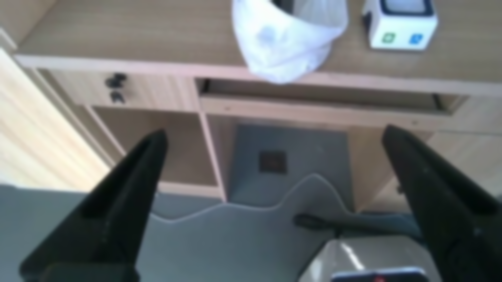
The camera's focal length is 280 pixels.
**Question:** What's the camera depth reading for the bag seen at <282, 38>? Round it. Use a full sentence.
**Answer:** The range from the camera to the bag seen at <282, 38> is 40cm.

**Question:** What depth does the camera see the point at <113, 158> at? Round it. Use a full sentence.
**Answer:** The point at <113, 158> has a depth from the camera of 84cm.

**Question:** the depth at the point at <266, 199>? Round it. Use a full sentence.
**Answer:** The distance from the camera to the point at <266, 199> is 109cm.

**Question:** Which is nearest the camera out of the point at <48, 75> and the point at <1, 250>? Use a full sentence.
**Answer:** For the point at <48, 75> versus the point at <1, 250>, closer to the camera is the point at <48, 75>.

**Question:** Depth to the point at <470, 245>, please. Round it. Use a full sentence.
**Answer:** In camera coordinates, the point at <470, 245> has a depth of 8cm.

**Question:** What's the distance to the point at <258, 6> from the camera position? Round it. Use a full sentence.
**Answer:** Looking through the camera, the point at <258, 6> is about 37cm away.

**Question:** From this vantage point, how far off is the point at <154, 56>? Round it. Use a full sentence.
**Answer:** In this image, the depth of the point at <154, 56> is roughly 49cm.

